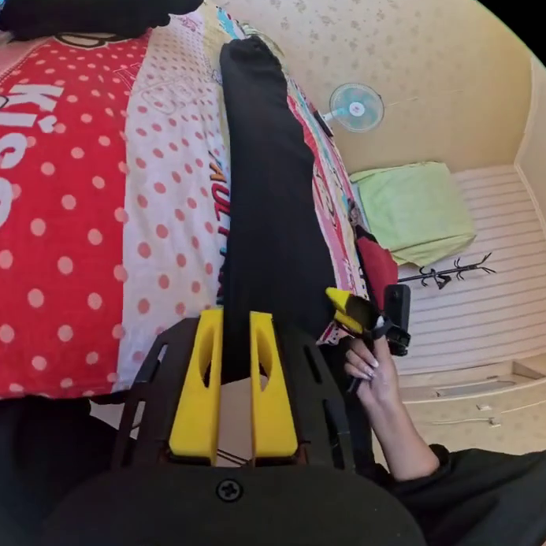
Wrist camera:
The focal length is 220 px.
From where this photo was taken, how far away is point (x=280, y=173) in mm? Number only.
285
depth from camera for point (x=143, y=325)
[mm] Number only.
109
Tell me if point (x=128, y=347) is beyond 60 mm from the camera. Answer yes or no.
Yes.
